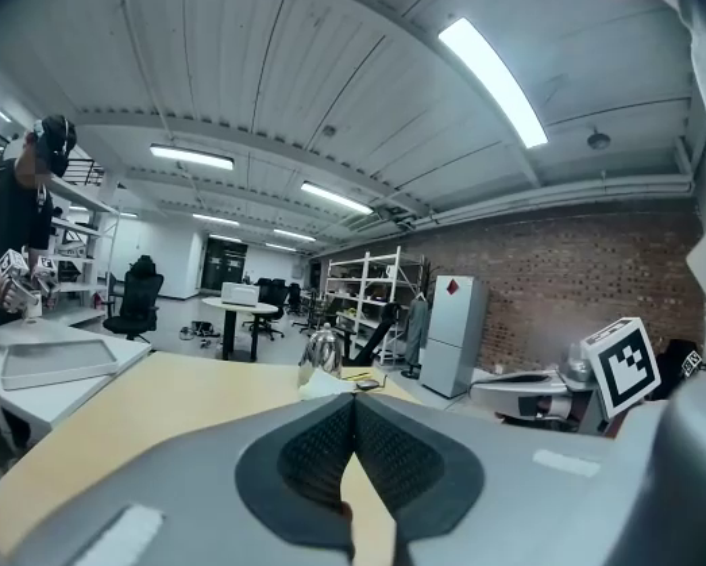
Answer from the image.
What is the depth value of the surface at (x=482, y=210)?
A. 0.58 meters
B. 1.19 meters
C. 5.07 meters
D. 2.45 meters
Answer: D.
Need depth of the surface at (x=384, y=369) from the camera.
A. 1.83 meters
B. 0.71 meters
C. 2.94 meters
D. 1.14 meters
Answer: C.
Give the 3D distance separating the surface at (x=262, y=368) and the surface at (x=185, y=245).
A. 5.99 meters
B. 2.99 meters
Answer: A.
